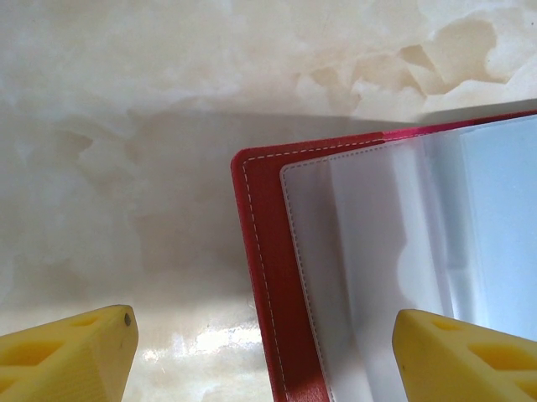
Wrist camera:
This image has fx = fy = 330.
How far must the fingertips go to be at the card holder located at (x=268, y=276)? Approximately 2.7 centimeters.
